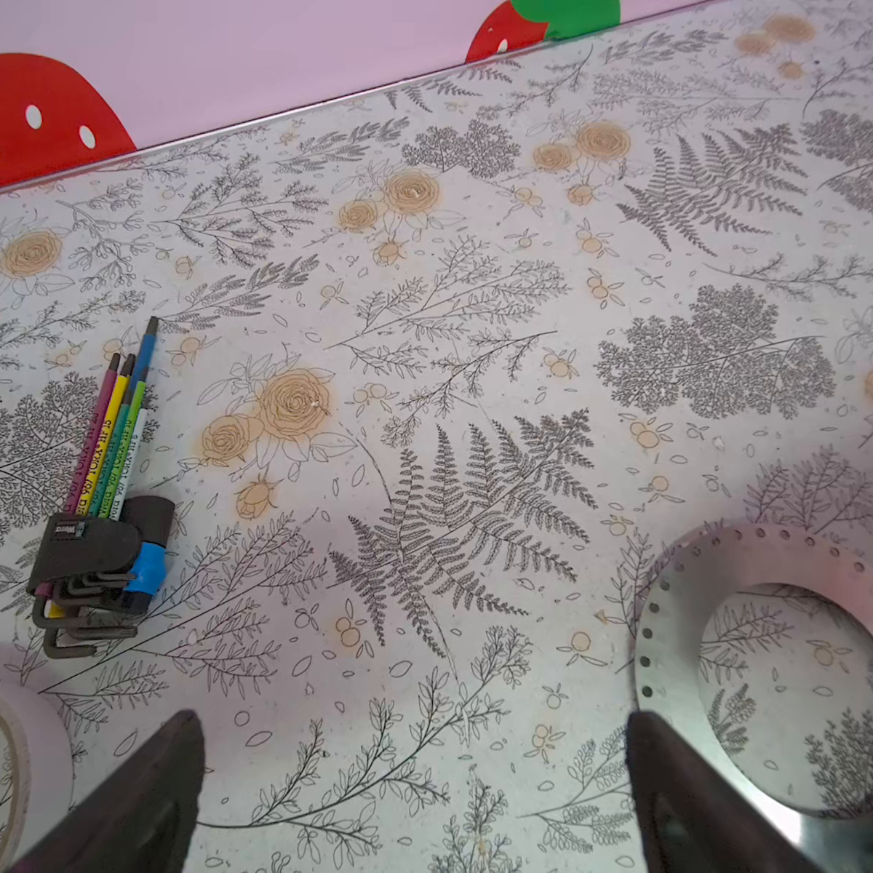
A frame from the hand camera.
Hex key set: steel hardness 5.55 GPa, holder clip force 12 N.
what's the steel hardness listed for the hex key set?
The hex key set's steel hardness is listed as 5.55 GPa.
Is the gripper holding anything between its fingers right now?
No, there's nothing gripped between the fingers.
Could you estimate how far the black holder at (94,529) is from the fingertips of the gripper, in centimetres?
20.0 centimeters
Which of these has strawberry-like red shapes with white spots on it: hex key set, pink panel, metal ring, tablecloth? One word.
Panel
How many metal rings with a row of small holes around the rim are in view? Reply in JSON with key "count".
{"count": 1}
